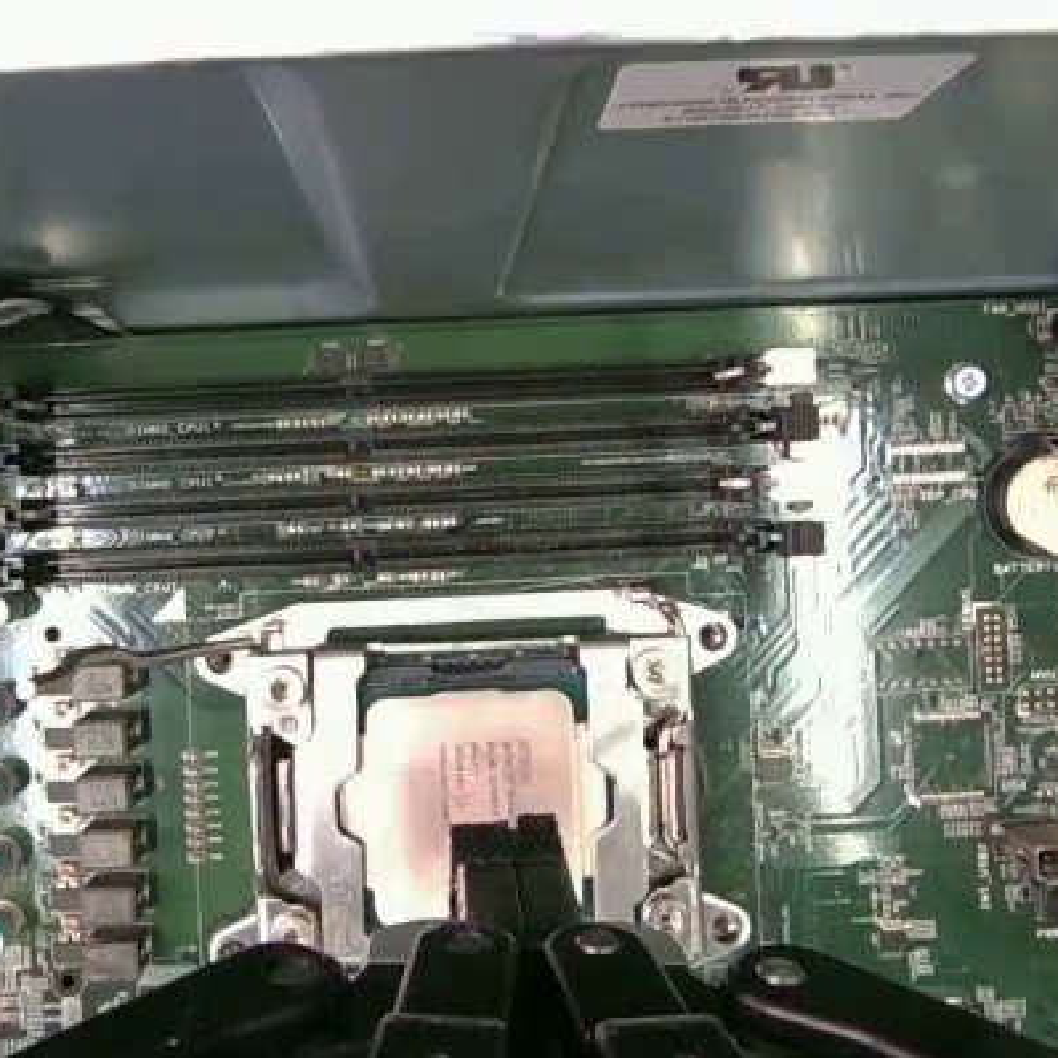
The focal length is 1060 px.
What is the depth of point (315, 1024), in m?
0.100
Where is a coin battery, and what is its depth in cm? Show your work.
Position in the image: (1056, 495)
Endpoints: (1037, 557), (1054, 438)
Apparent size = sqrt((1054 - 1037)**2 + (557 - 438)**2) = 120 px
True size ~ 2.3 cm
Depth = focal length * true size / apparent size = 1060 * 2.3 / 120 = 20.3 cm
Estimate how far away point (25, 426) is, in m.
0.197
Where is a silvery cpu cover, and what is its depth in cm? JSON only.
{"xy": [676, 785], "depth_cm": 19.5}
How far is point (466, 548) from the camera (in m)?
0.201
